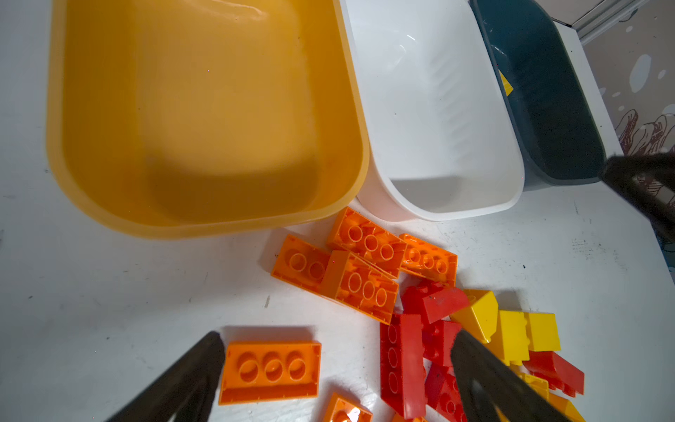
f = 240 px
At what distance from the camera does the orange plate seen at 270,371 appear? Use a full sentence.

The camera sees the orange plate seen at 270,371 at a depth of 16.4 centimeters.

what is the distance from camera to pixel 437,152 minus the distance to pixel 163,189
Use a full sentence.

How much farther pixel 437,152 is than pixel 163,189 from the camera: 10.5 centimeters.

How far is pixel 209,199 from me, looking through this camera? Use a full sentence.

Pixel 209,199 is at a depth of 17.9 centimeters.

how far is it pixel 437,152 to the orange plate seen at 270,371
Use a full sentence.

The 3D distance between pixel 437,152 and the orange plate seen at 270,371 comes to 25.7 centimeters.

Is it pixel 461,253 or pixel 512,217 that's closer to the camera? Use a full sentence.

In the depth comparison of pixel 461,253 and pixel 512,217, the closer one is pixel 461,253.

